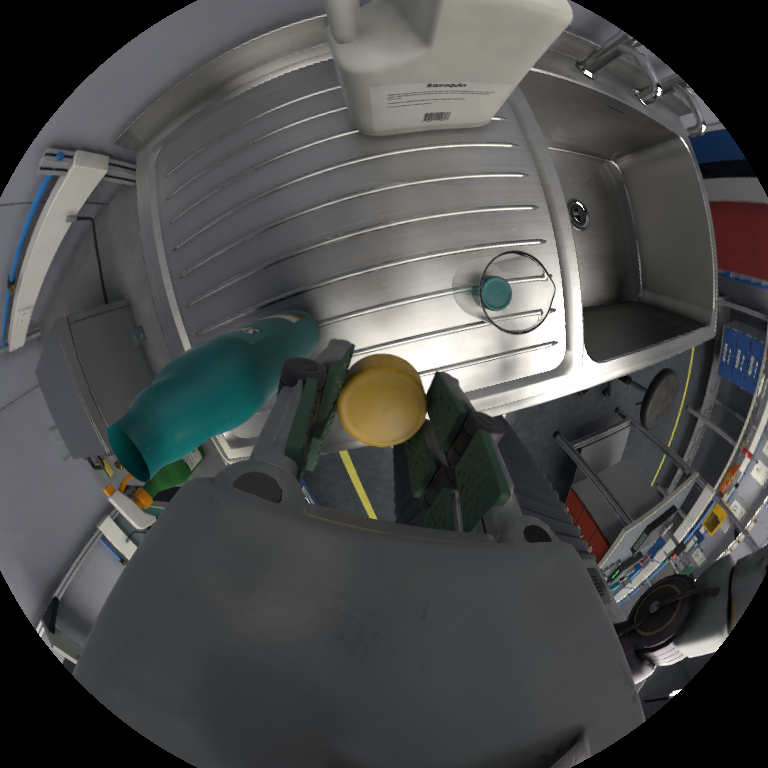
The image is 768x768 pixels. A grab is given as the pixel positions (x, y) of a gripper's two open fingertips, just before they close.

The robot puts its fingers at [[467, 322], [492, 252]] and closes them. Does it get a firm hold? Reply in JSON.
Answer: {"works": true}

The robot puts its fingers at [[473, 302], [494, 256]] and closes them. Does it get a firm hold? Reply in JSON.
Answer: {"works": false, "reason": "too_narrow"}

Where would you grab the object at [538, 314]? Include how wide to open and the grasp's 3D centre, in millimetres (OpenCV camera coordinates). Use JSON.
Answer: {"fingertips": [[478, 326], [483, 249]], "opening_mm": 90, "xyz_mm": [110, -108, 262]}

